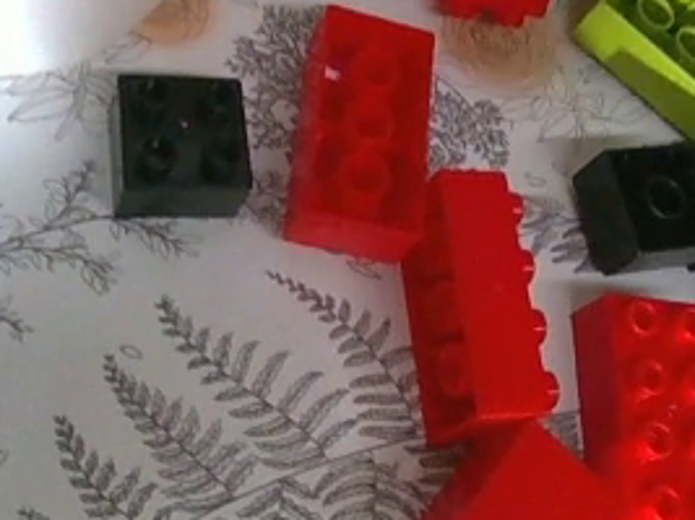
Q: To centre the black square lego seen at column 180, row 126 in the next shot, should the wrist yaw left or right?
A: left
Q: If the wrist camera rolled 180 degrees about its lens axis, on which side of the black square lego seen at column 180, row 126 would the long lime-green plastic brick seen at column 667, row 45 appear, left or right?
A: left
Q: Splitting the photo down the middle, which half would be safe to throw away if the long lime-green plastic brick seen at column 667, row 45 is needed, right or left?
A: left
